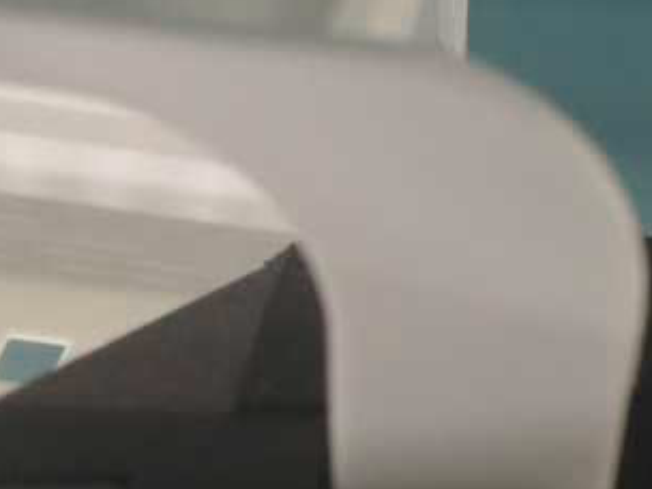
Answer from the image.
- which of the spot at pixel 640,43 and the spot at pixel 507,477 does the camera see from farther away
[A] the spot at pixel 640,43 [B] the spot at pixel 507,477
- [A]
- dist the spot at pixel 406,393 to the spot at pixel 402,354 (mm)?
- 3 mm.
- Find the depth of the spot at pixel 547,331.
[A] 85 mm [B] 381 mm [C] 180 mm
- [A]
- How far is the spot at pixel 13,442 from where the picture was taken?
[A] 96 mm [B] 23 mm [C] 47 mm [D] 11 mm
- [A]
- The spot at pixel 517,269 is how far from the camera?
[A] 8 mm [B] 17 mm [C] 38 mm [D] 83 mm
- [D]
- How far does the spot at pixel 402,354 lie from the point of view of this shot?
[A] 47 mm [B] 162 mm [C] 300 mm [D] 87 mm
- [D]
